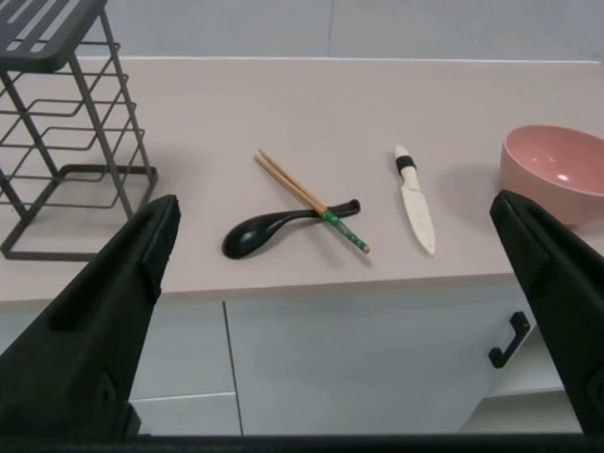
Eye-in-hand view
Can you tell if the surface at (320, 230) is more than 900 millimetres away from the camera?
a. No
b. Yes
a. No
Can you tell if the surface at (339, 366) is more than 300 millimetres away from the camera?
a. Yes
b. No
a. Yes
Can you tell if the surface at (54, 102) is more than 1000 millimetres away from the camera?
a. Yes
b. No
b. No
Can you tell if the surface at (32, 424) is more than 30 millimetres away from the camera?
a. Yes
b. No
a. Yes
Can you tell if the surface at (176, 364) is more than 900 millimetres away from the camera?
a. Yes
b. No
b. No
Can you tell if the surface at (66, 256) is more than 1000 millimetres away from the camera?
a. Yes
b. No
b. No
